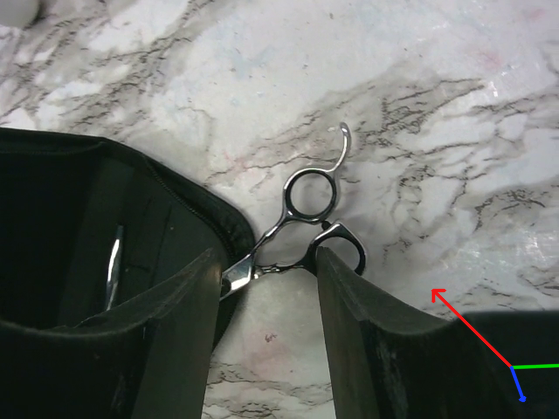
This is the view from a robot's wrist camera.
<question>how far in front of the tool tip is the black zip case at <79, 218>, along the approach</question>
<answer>47 millimetres</answer>
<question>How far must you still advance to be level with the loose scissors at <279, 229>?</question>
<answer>24 millimetres</answer>
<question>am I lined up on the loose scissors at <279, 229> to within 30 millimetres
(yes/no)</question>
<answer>yes</answer>
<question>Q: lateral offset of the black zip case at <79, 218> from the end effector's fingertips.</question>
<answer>115 millimetres to the left</answer>
